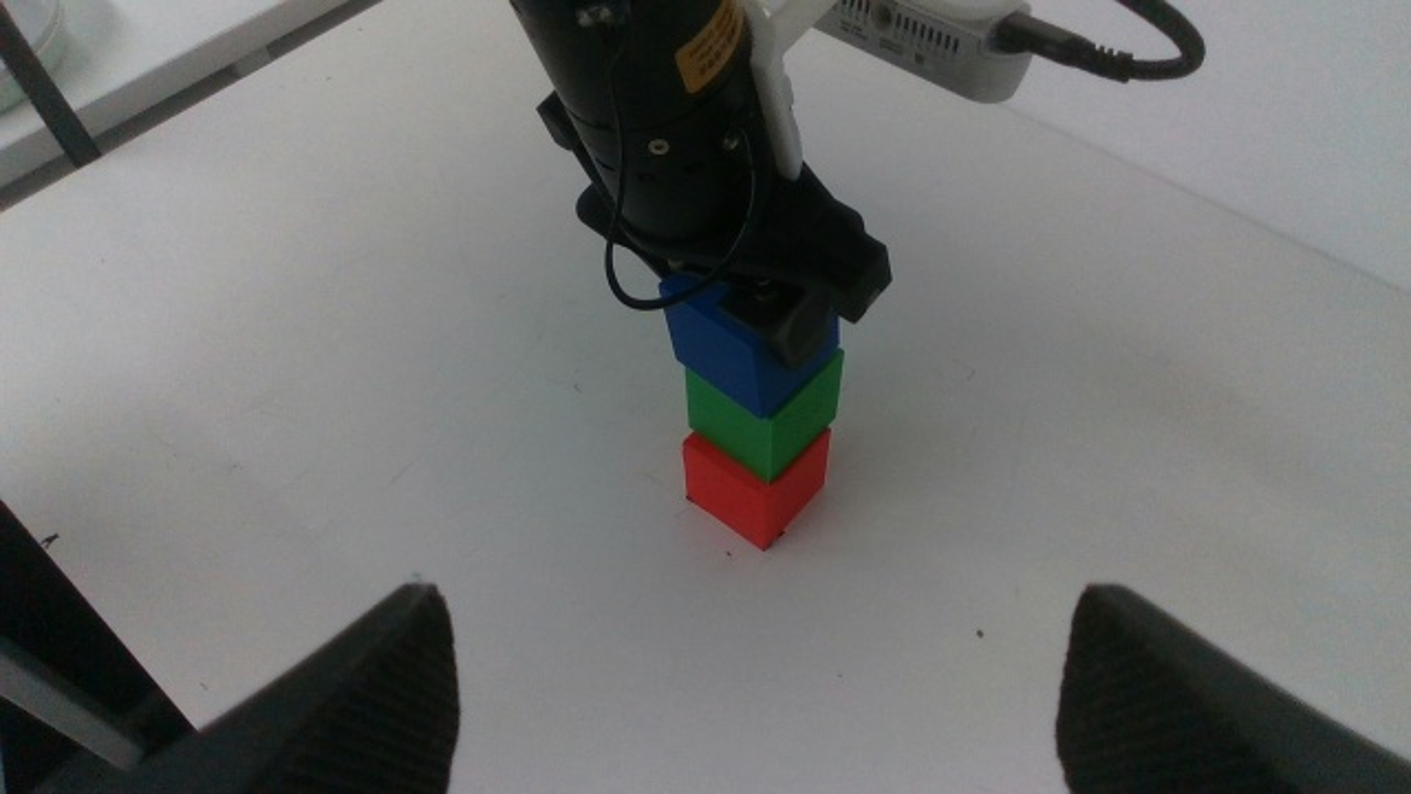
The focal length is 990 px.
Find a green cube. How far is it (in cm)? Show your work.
Pixel: (761, 442)
Endpoints: (694, 431), (834, 412)
Span in the image = √((834 − 694)² + (431 − 412)²) = 141 px
Physical span ≈ 6.3 cm
Distance = focal length × physical span / span in the image = 990 × 6.3 / 141 = 44.2 cm
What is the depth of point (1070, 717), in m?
0.12
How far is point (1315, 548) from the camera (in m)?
0.47
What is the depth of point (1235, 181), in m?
0.60
